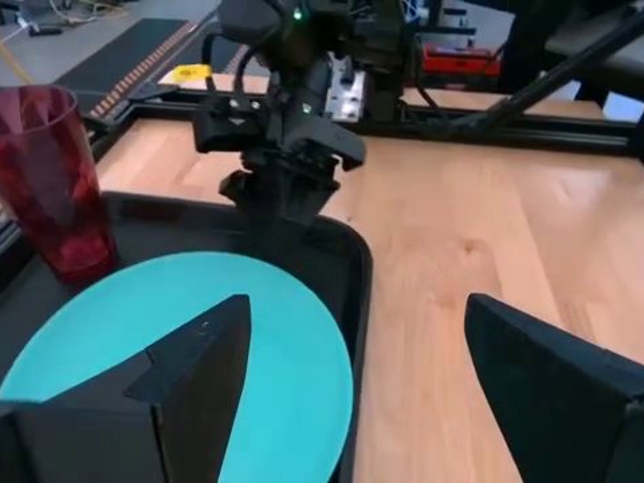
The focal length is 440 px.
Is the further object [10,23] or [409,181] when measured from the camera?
[10,23]

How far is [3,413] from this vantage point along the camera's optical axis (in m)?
0.035

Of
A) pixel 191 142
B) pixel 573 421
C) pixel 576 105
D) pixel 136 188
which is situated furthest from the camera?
pixel 576 105

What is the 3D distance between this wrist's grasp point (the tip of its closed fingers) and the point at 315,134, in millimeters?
226

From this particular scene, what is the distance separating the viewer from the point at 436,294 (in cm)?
40.2

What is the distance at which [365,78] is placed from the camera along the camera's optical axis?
1.967 ft

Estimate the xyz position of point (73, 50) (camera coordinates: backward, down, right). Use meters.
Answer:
(-3.069, -1.366, -1.779)

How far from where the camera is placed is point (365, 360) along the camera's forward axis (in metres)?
0.348

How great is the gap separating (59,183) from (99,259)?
8.8 cm

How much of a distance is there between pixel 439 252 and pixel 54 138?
35.6 cm

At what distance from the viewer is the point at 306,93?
370 millimetres

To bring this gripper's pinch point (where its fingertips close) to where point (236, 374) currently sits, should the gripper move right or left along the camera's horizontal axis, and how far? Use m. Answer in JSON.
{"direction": "left", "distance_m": 0.028}

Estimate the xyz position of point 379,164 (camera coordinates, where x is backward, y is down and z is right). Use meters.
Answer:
(-0.563, -0.099, 0.073)

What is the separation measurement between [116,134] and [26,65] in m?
3.034

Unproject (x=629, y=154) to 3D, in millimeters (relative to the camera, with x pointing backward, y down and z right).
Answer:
(-591, -118, 419)

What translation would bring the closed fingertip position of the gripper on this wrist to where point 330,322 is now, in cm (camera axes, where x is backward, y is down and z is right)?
(-24.6, 4.6, -0.2)

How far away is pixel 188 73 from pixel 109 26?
134.62 inches

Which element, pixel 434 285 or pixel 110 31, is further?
pixel 110 31

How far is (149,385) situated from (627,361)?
75 mm

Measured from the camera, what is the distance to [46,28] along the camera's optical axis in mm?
3280

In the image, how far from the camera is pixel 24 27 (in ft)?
10.809

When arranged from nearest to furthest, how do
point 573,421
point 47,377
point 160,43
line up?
point 573,421 < point 47,377 < point 160,43

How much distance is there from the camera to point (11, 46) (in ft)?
10.191

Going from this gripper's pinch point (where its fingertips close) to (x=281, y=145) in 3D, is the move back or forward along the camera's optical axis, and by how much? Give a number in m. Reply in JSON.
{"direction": "forward", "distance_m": 0.230}

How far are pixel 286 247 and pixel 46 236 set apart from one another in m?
0.215

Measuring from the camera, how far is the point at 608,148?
59.1cm

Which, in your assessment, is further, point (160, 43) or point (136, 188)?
point (160, 43)
